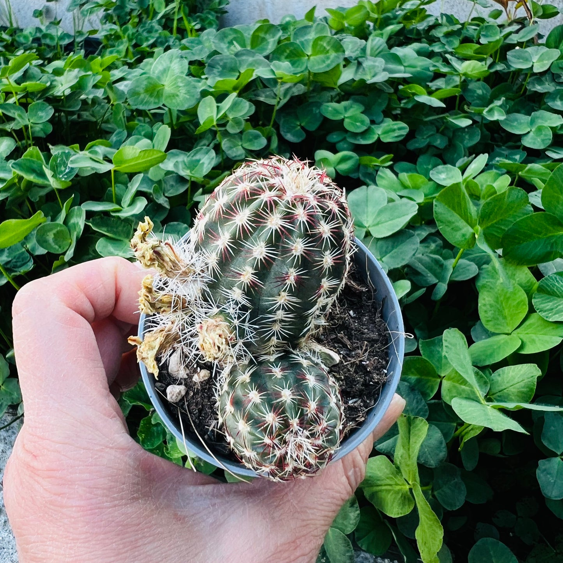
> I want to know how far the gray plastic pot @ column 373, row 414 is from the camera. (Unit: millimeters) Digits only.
203
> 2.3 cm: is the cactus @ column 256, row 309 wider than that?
yes
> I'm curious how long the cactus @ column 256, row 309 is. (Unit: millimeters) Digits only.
80
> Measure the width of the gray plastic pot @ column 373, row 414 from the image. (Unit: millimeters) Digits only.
72
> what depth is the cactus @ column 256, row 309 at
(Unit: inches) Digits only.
7.3
